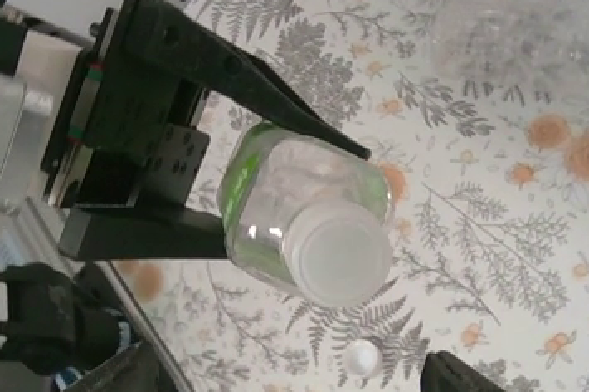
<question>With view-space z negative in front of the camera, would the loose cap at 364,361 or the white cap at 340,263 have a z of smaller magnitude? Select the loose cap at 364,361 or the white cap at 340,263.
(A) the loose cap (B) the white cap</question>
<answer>B</answer>
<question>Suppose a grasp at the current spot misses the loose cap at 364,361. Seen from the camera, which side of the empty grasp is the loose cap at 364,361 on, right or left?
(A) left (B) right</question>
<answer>B</answer>
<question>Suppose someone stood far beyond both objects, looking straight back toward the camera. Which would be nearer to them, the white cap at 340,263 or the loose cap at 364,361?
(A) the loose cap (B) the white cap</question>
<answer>A</answer>
